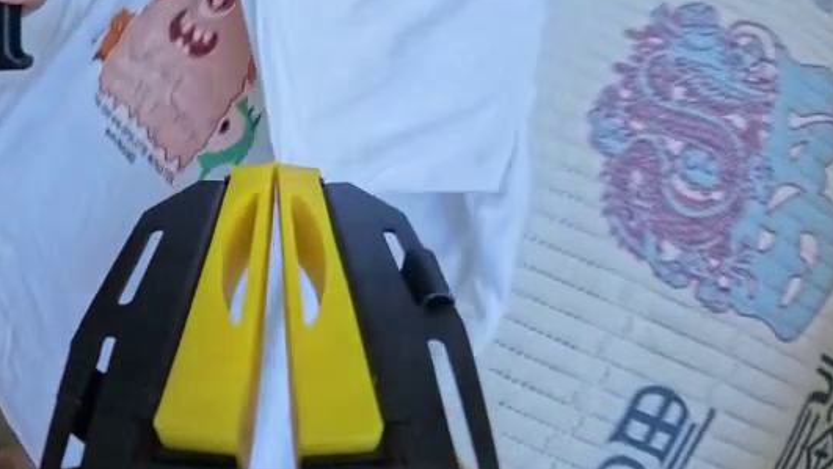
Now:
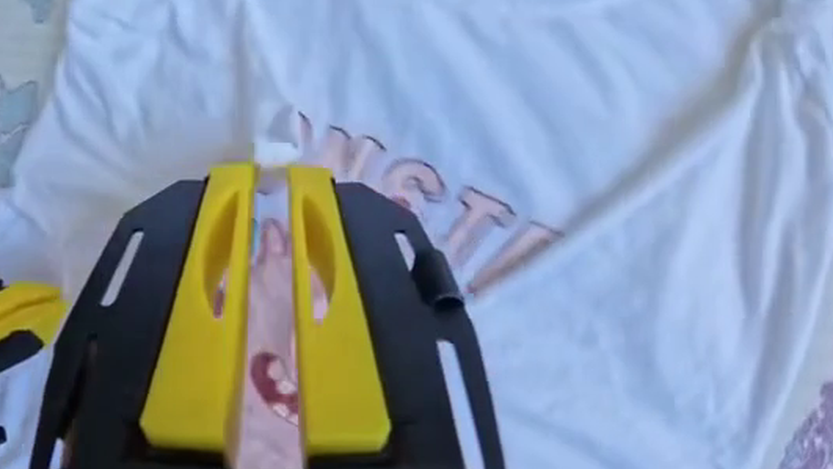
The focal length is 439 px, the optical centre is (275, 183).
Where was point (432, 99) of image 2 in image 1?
out of view
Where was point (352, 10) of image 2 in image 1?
out of view
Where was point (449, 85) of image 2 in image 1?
out of view
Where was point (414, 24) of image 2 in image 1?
out of view
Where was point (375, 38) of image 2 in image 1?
out of view
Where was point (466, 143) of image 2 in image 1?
out of view
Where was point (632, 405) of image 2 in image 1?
out of view
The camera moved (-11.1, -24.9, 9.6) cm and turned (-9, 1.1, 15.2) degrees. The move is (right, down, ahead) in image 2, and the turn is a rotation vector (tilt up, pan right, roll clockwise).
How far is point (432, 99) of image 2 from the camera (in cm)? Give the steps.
Same point in image 1: out of view, so can't triangulate
Depth ≈ 16.2 cm
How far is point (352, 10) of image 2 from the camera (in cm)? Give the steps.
Same point in image 1: out of view, so can't triangulate
Depth ≈ 17.4 cm
